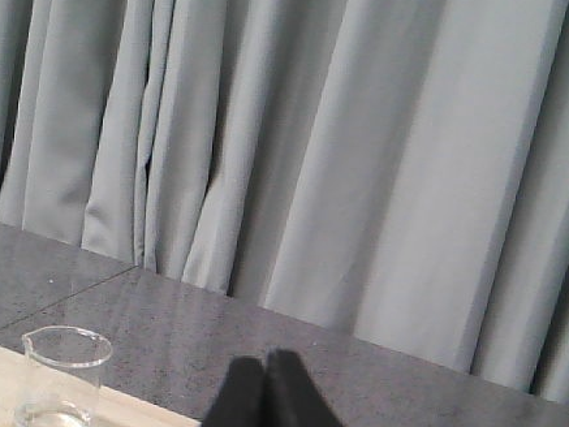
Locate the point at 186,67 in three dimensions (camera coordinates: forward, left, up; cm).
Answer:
(73.9, 11.3, 16.9)

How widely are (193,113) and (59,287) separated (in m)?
0.25

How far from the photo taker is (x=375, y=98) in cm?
71.7

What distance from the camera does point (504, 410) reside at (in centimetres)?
64.6

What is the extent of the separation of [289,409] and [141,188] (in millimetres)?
707

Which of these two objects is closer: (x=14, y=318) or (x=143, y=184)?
(x=14, y=318)

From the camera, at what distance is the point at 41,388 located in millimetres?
343

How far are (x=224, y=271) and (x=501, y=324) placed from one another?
0.32 metres

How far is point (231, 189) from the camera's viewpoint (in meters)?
0.75

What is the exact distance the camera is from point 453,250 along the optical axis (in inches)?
28.12

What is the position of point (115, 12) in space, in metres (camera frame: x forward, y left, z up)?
(0.797, 0.210, 0.249)

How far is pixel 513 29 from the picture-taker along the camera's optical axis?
66.5 cm

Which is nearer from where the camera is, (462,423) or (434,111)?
(462,423)

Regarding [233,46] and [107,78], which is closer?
[233,46]

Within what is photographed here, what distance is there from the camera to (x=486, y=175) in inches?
27.18

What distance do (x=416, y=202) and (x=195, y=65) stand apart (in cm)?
29.9

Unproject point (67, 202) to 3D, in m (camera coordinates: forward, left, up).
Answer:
(0.808, 0.277, 0.014)

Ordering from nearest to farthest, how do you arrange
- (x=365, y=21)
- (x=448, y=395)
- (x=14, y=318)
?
(x=14, y=318) → (x=448, y=395) → (x=365, y=21)

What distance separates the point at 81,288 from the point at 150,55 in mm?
283

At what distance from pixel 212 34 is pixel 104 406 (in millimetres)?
468

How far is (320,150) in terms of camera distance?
2.368 ft

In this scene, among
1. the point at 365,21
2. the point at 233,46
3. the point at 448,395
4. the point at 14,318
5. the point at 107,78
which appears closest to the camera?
the point at 14,318

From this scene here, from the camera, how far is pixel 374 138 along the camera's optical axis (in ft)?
2.38
